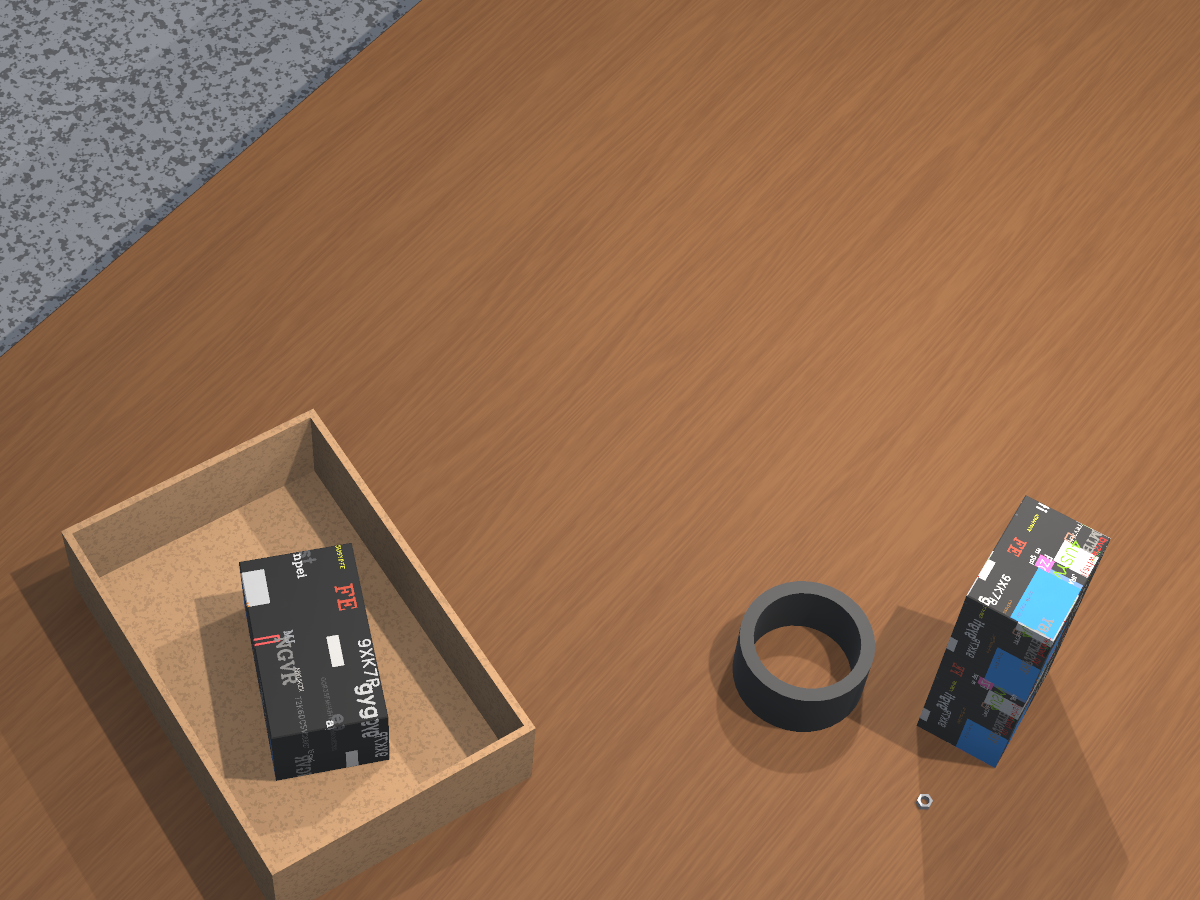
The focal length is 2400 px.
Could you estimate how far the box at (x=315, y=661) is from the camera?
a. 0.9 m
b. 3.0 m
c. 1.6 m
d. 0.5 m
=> c
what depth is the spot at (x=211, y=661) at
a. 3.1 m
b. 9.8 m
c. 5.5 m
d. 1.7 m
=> d
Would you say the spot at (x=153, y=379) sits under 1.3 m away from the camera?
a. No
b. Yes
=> a
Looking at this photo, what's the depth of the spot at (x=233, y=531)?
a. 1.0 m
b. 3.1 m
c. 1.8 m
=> c
